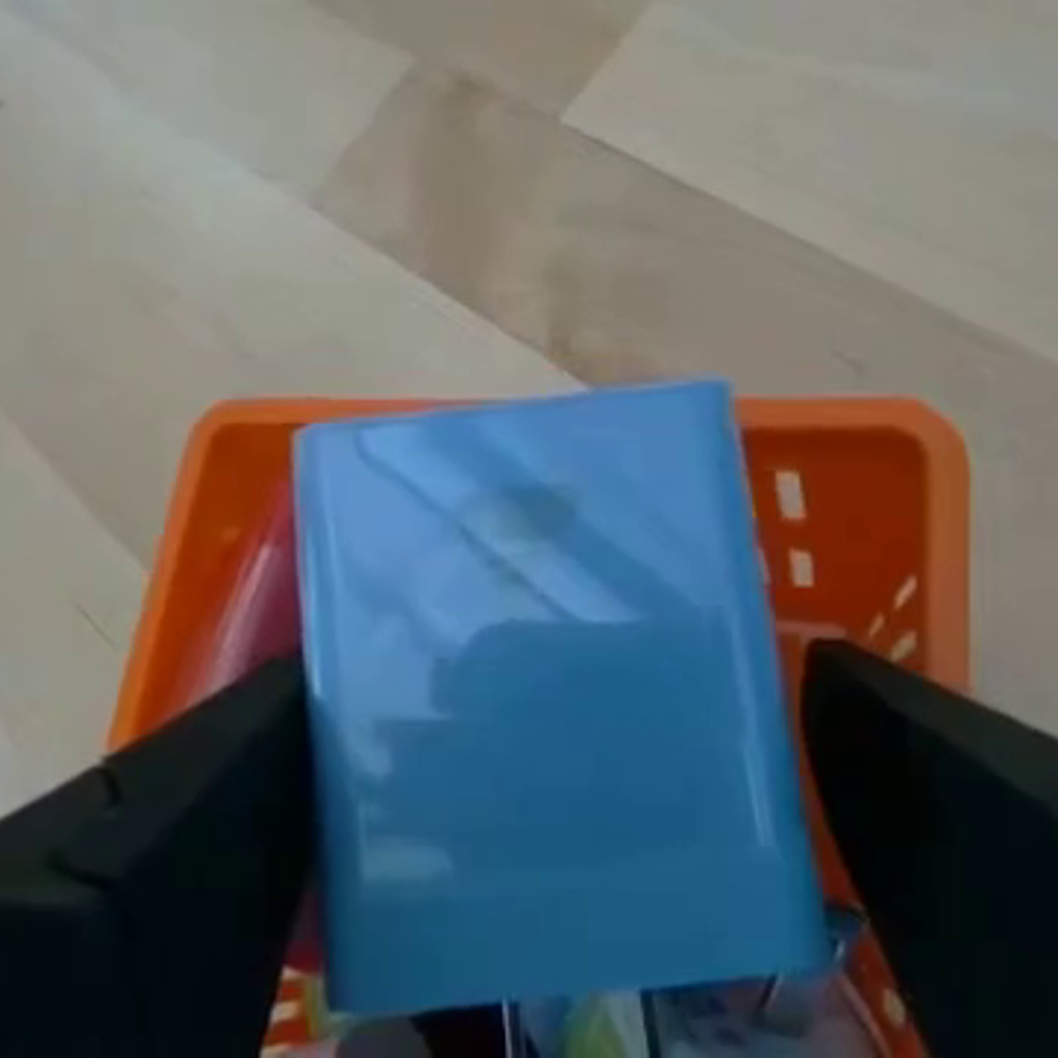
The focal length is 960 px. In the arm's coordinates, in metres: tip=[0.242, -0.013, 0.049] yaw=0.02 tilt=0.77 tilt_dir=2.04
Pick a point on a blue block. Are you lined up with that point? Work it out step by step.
Blue block: at (539, 677)
Spot straight below the gripper: (582, 688)
Offset right in the image ≈ 0.003 m
Offset up in the image ≈ -0.002 m
Image right, in the arm's axes = (cos(yaw), sin(yaw)) = (cos(0.02), sin(0.02)) = (1.000, 0.020)
Image up, in the arm's axes = (-sin(yaw), cos(yaw)) = (-0.020, 1.000)
Move = offset right · image right + offset up · image up = 0.003 · (1.000, 0.020) + (-0.002) · (-0.020, 1.000) = (0.003, -0.002) m
Goal = tip + move = (0.242, -0.013) + (0.003, -0.002) = (0.245, -0.015) m
Length of the move = √(0.003² + (-0.002)²) = 0.004 m
Lined up (within 0.02 m)? 0.004 < 0.02, so yes
